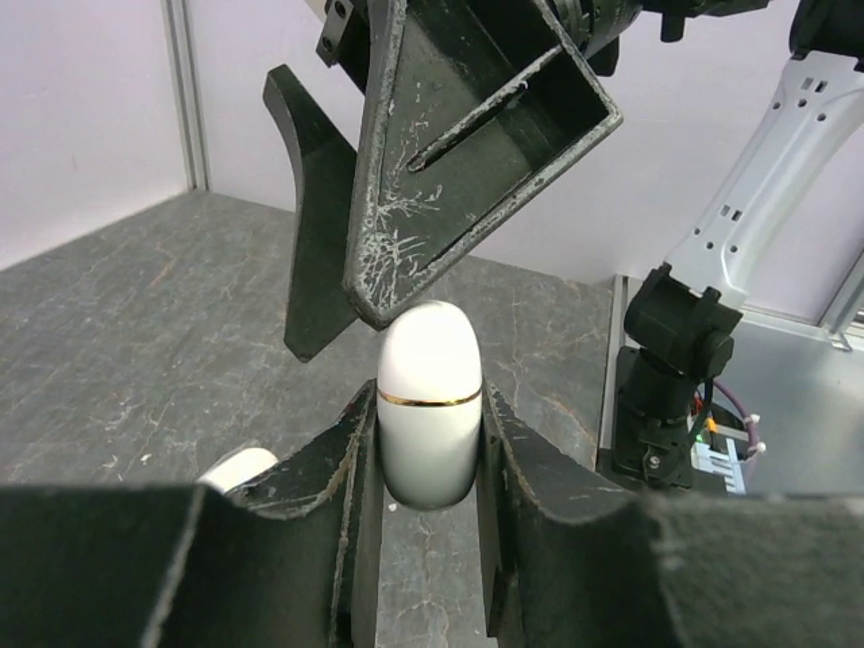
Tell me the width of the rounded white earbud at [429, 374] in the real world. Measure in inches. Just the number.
0.9
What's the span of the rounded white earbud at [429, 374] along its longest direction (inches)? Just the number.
1.8
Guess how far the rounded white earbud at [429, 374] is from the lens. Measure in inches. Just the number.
4.3
